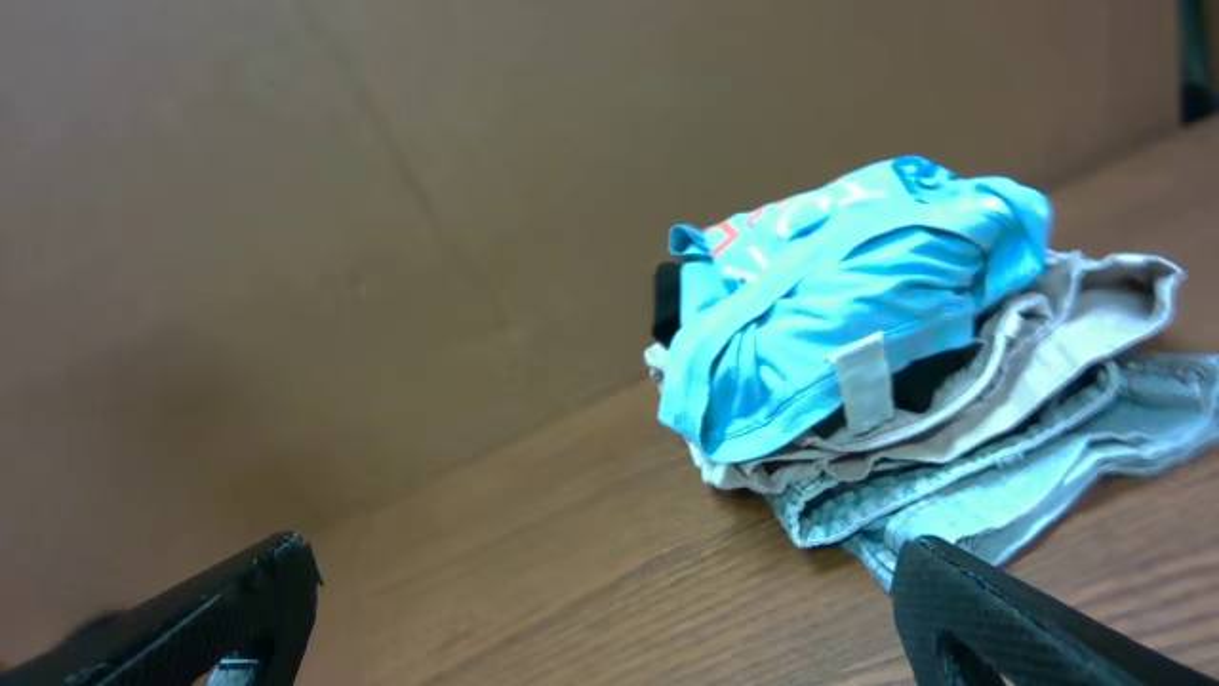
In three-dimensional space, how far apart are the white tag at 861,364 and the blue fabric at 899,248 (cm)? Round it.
6 cm
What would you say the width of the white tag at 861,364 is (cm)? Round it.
Just about 3 cm.
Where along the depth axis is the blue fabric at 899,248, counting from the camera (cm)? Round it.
Looks like 30 cm.
